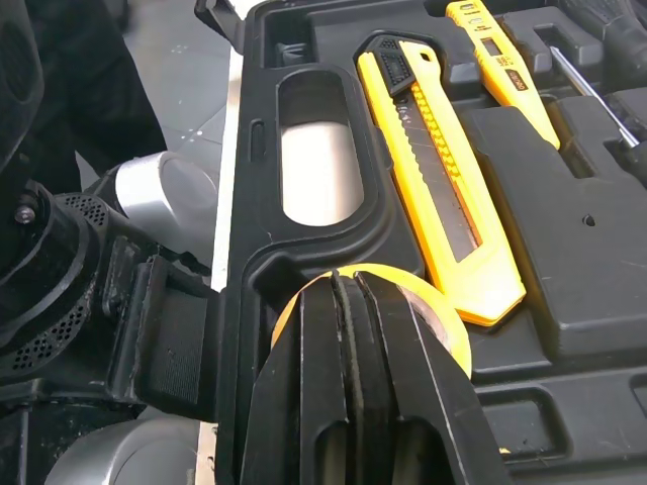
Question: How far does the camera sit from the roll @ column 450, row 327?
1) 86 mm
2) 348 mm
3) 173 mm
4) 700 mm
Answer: 1)

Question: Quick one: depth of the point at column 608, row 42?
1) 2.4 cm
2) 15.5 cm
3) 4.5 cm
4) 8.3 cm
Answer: 2)

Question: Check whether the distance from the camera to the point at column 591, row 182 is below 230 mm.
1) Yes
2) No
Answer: 1)

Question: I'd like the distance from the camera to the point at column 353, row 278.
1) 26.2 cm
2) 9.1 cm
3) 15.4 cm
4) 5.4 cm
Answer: 2)

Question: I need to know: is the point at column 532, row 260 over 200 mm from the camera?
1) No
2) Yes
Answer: 1)

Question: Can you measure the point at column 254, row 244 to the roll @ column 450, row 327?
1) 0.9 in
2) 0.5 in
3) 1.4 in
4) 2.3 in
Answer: 4)

